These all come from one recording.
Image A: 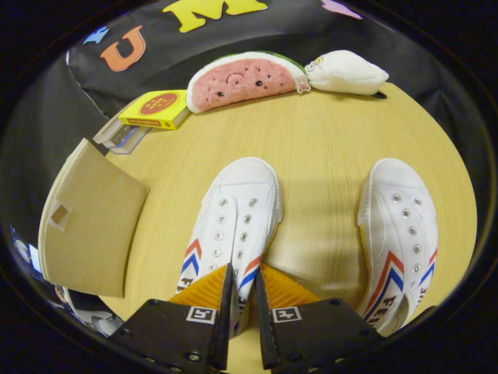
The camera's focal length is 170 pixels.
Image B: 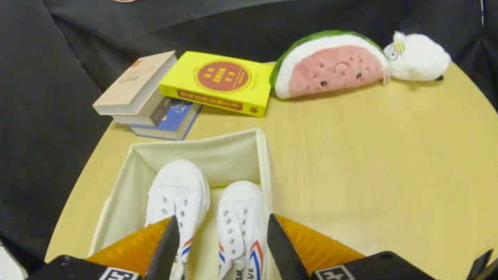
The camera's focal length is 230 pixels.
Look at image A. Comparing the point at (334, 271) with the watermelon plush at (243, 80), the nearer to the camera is the point at (334, 271).
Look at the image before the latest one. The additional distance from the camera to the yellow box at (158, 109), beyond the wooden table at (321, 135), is 16 cm.
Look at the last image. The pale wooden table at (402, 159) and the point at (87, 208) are 68 cm apart.
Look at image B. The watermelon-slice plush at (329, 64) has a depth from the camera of 45 cm.
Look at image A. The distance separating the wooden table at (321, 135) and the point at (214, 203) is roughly 20 cm.
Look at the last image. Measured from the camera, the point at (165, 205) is 26 cm away.
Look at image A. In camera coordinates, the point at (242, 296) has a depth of 11 cm.
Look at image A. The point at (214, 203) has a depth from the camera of 17 cm.
